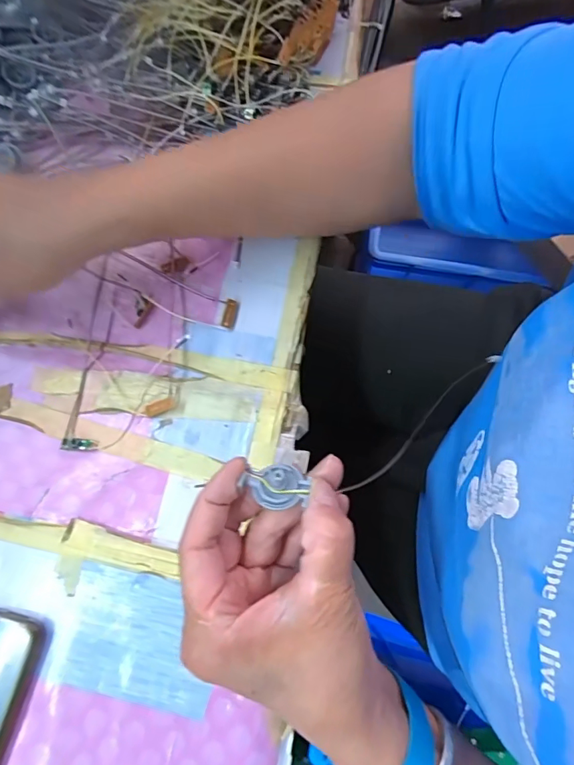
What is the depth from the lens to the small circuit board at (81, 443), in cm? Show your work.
Edges: (61, 443), (98, 445)
Actual size parallel to the image plane: about 2.4 cm
Size in the image = sqrt((98 - 61)^2 + (445 - 443)^2) = 37 px
Focal length: about 460 px
Depth = focal length * actual size / size in the image = 460 * 2.4 / 37 = 29.8 cm
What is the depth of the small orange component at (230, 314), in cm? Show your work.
Edges: (233, 299), (227, 328)
Actual size parallel to the image plane: about 2.2 cm
Size in the image = sqrt((233 - 227)^2 + (328 - 299)^2) = 30 px
Depth = focal length * actual size / size in the image = 460 * 2.2 / 30 = 33.7 cm
